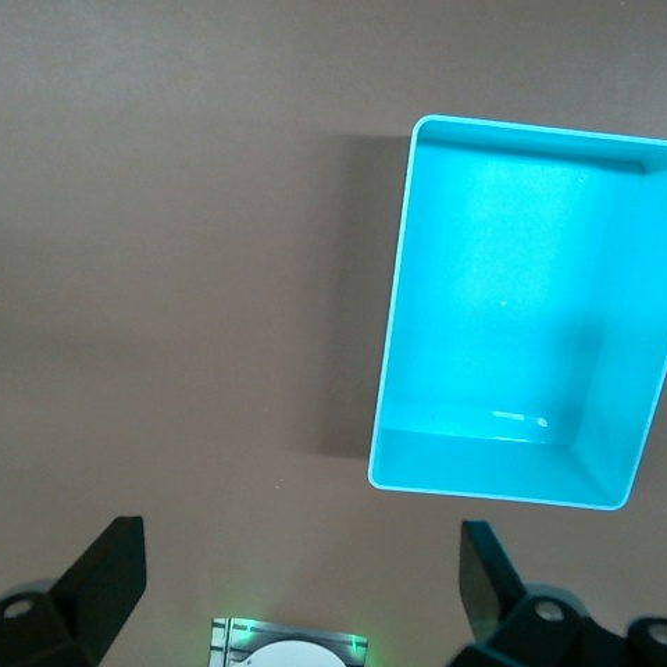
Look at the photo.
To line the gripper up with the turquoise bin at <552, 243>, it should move 21.7 centimetres right and 10.7 centimetres up.
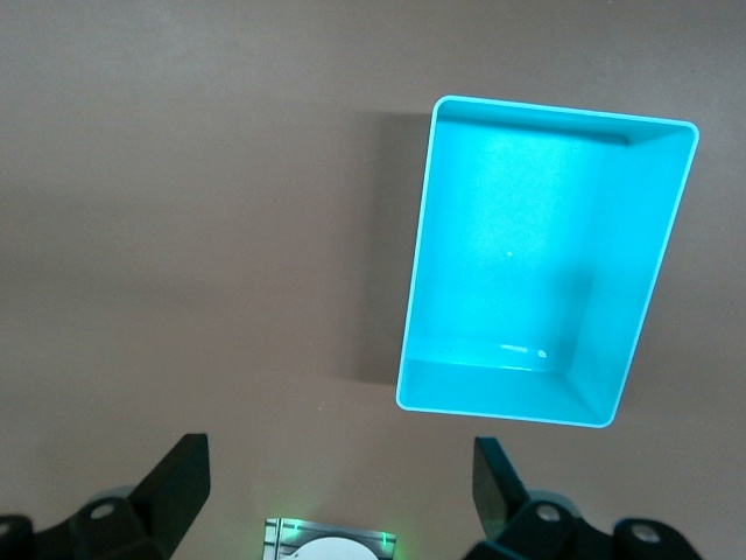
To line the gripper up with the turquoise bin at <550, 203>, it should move 21.7 centimetres right and 10.8 centimetres up.
